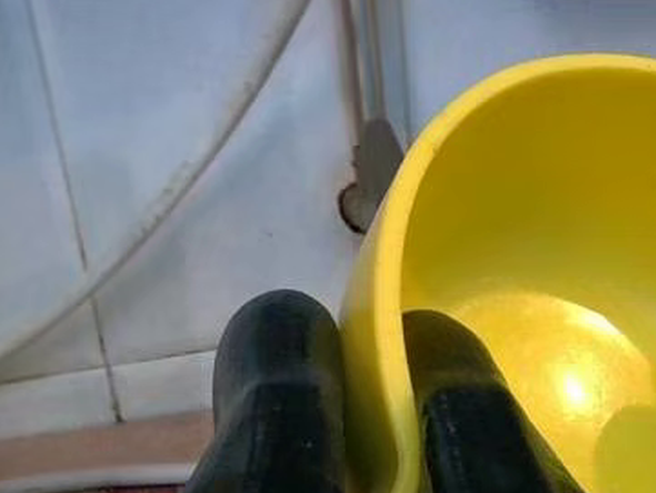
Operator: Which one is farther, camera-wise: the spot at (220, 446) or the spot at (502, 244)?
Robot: spot at (502, 244)
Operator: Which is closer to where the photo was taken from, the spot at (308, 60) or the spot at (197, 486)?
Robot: spot at (197, 486)
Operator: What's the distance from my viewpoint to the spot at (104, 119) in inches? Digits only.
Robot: 15.2
